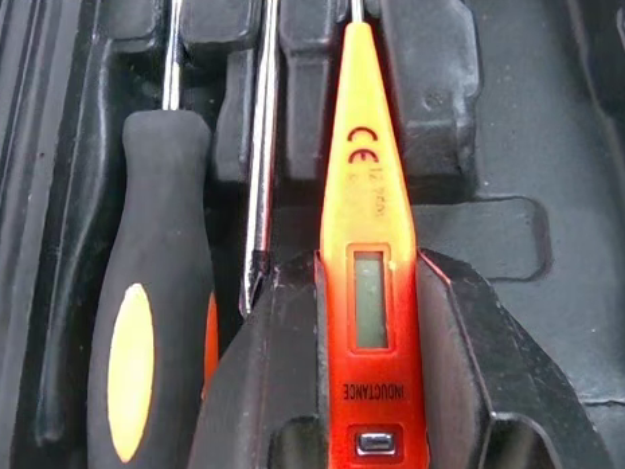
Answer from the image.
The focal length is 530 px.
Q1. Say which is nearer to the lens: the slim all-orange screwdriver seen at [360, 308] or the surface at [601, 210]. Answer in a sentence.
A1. It looks like the slim all-orange screwdriver seen at [360, 308] is nearer.

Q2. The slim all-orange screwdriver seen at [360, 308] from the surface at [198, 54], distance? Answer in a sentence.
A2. That's roughly 0.064 metres.

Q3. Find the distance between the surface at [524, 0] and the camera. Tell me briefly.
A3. Somewhere near 0.125 metres.

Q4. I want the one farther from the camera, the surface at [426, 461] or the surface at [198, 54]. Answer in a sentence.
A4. I'd go with the surface at [198, 54].

